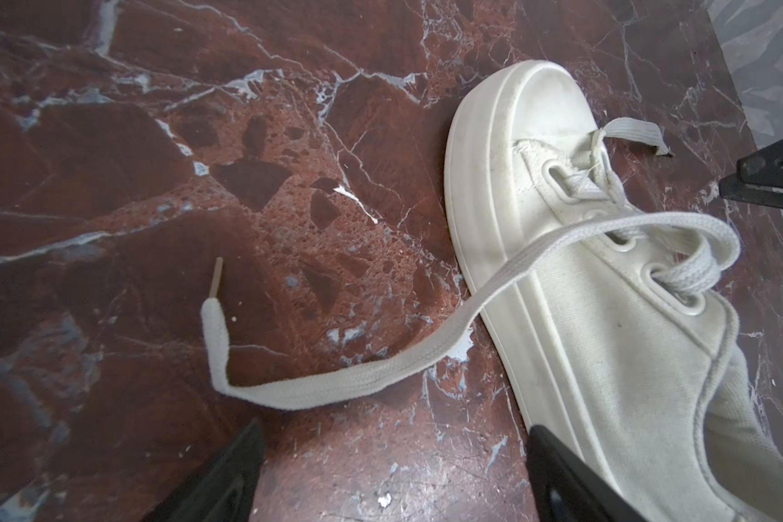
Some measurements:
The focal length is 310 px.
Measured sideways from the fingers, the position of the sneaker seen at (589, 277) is 9.1 centimeters to the right.
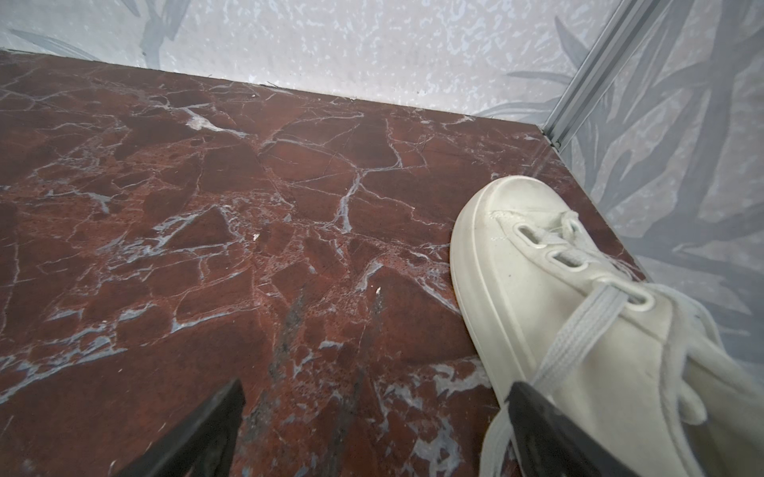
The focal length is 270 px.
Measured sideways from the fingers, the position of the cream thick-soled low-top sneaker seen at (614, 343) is 10.3 centimeters to the right.
